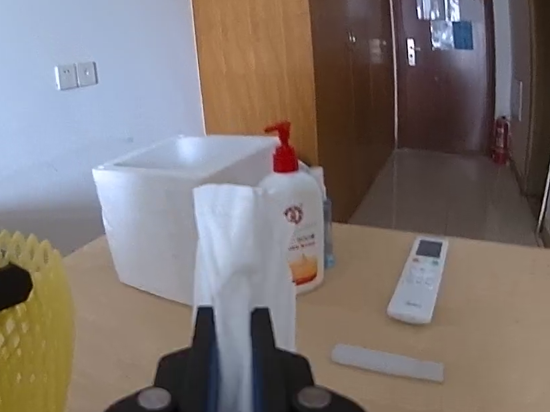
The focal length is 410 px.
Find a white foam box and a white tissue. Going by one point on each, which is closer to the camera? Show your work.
White foam box: at (143, 189), depth ≈ 43.4 cm
White tissue: at (243, 233), depth ≈ 13.9 cm
Compare the depths: 13.9 < 43.4
Answer: white tissue
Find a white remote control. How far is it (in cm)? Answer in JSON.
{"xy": [414, 300], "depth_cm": 40.0}
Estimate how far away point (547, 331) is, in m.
0.329
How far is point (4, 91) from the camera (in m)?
1.082
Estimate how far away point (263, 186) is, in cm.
42.7
